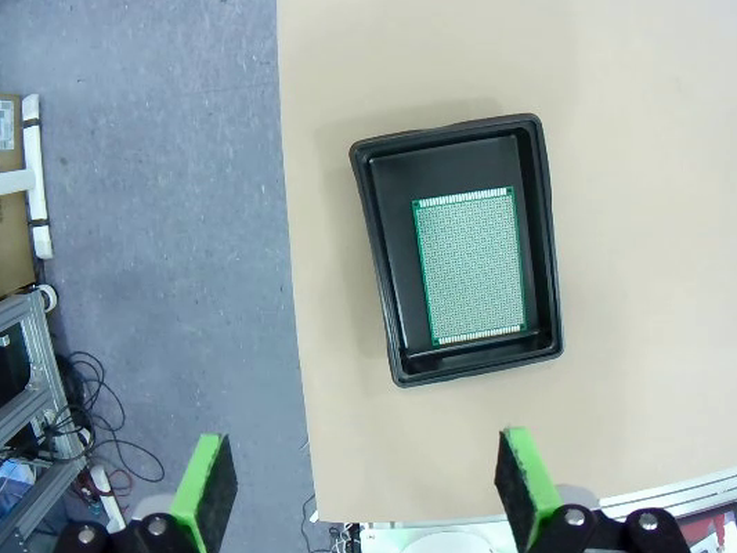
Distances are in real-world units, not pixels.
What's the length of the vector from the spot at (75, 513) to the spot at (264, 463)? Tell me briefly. About 88.7 centimeters apart.
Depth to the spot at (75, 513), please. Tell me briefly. Roughly 155.1 centimeters.
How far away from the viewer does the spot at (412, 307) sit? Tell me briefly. Depth: 39.5 centimeters.
